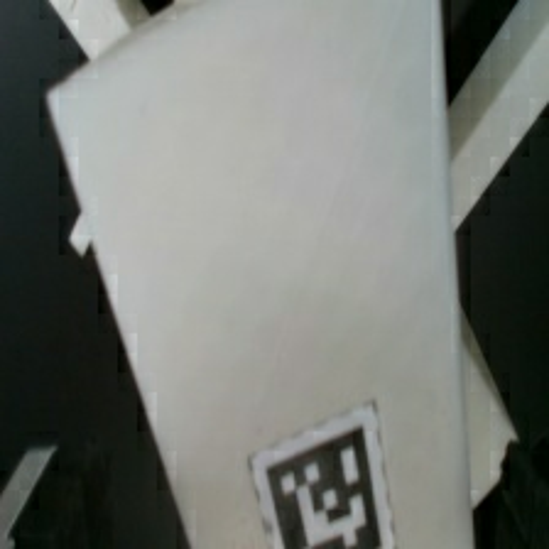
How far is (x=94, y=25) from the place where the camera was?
0.627 feet

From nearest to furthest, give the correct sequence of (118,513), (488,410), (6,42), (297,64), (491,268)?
(297,64), (488,410), (6,42), (491,268), (118,513)

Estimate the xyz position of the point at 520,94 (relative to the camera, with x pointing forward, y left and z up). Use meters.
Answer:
(0.194, -0.121, 0.049)

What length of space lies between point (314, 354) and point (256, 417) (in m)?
0.014

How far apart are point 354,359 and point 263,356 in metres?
0.017

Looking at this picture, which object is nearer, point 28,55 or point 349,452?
point 349,452

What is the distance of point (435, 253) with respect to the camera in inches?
2.64

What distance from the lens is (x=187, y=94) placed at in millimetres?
60

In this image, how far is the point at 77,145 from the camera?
6.2cm

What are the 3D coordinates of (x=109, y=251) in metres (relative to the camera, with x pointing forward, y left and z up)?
(0.067, 0.029, 0.002)

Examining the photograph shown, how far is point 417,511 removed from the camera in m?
0.081

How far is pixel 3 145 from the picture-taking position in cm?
23.0

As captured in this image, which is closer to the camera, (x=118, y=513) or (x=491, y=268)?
(x=491, y=268)

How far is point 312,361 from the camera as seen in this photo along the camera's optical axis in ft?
0.238

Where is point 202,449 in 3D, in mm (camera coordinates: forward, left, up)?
(78, 15, -20)

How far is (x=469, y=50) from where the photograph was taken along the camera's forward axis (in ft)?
0.714

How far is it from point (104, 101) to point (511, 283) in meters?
0.268

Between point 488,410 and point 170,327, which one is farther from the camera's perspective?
point 488,410

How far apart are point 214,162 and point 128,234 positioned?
0.017 m

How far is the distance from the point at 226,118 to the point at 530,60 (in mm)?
189

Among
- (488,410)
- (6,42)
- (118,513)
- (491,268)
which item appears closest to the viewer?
(488,410)

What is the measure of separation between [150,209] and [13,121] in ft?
0.700

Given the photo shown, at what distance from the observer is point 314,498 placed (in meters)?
0.081
